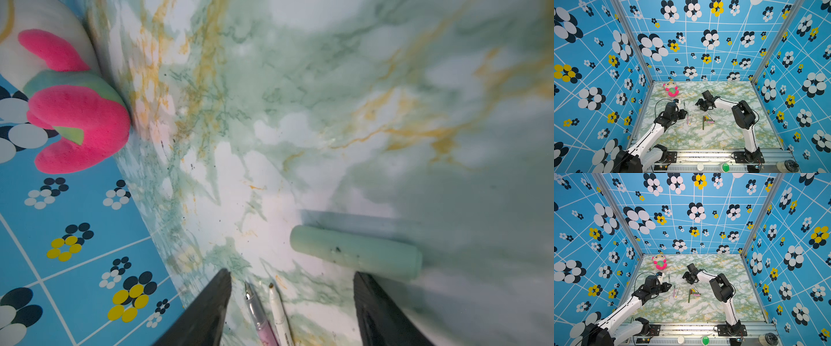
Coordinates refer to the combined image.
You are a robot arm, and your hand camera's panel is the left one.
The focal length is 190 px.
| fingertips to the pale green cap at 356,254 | 3.4 cm |
